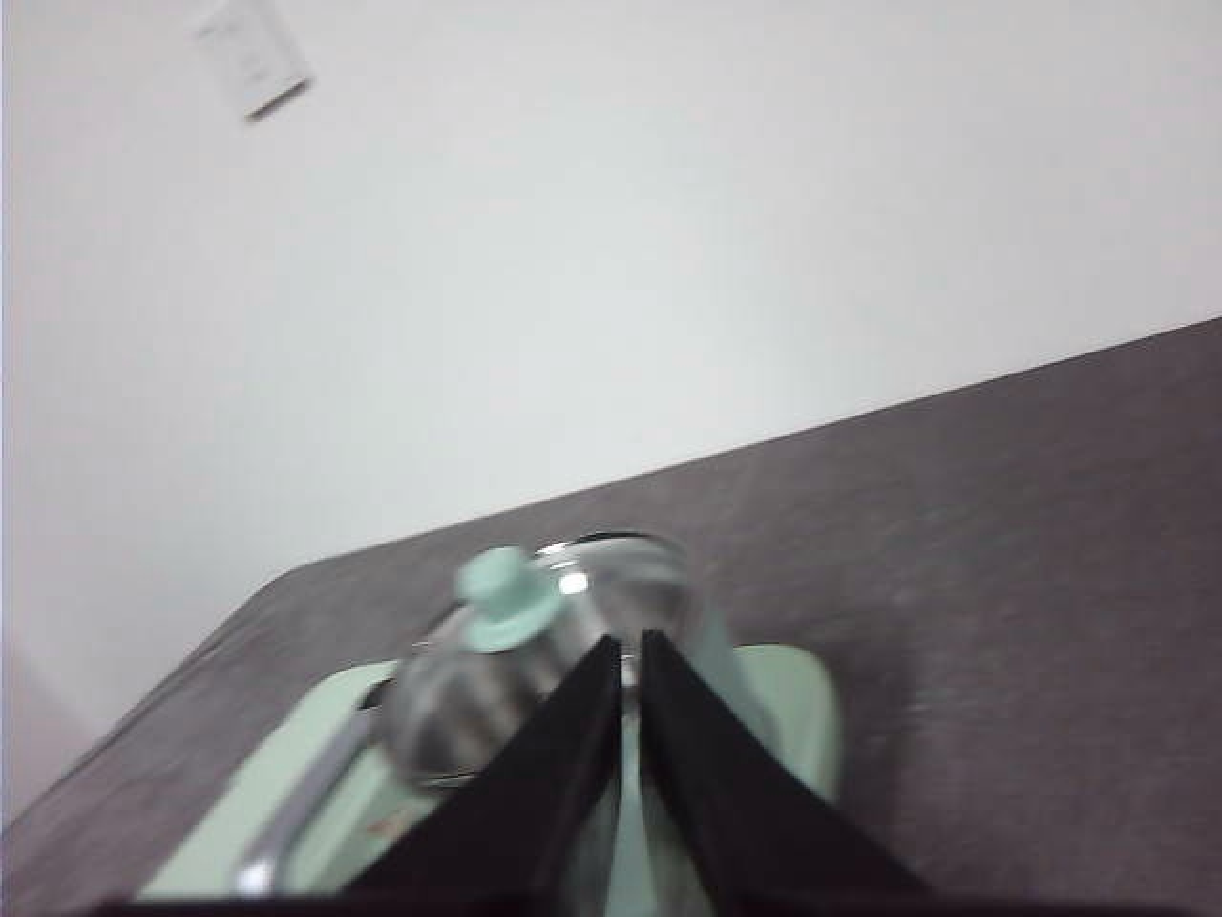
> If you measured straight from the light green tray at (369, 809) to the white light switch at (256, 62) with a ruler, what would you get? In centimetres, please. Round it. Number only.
69
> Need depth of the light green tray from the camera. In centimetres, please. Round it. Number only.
41
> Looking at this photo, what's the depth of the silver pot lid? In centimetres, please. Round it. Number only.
36
